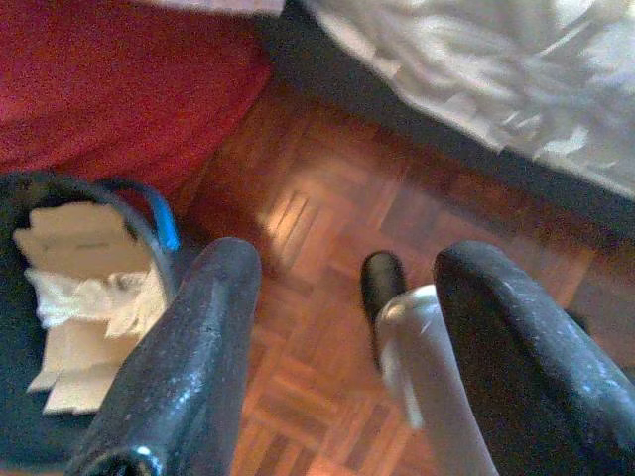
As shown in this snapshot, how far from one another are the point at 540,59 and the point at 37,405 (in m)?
0.62

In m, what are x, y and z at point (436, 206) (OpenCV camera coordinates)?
(0.189, -0.050, 0.631)

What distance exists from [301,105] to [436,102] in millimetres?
324

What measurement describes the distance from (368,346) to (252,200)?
11.86 inches

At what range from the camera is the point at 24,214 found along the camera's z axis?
0.44 meters

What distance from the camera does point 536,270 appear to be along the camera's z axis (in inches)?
24.42

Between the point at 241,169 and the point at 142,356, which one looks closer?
the point at 142,356

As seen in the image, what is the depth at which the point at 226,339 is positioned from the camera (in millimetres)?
65

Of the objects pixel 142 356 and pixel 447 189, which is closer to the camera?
pixel 142 356

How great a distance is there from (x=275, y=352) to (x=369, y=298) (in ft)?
0.59

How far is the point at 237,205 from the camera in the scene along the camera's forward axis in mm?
652

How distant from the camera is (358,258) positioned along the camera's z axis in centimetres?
64.3

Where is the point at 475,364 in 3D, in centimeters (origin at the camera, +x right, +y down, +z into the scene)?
(3.3, 2.6, 8.1)

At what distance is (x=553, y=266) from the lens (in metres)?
0.62

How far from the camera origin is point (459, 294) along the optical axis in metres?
0.09

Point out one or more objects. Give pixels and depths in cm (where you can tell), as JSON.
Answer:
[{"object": "red cushion", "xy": [119, 70]}, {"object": "dark bin", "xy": [60, 327], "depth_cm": 51.8}]

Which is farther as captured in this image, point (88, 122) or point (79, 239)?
point (79, 239)

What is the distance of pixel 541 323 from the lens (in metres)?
0.06
